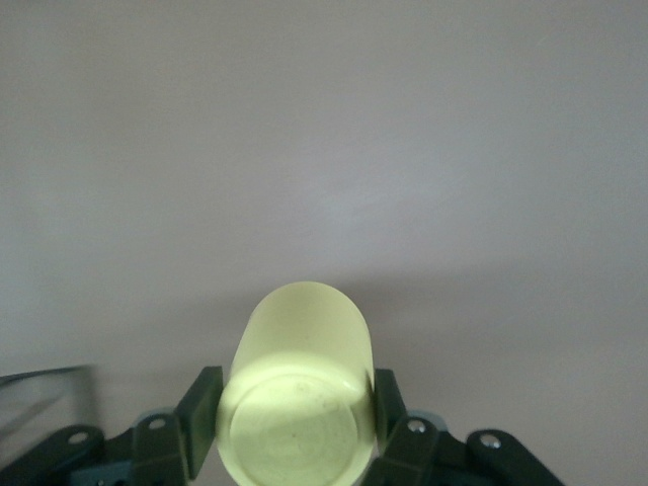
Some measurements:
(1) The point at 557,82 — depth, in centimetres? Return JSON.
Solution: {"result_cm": 33.7}
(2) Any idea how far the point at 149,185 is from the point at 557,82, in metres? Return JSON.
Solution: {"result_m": 0.377}
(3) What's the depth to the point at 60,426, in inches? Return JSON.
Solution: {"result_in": 14.6}
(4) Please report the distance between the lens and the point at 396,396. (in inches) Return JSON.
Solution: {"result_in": 5.2}
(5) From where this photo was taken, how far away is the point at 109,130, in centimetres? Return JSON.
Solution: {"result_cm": 36.7}
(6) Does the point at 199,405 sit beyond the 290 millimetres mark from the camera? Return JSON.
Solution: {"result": false}
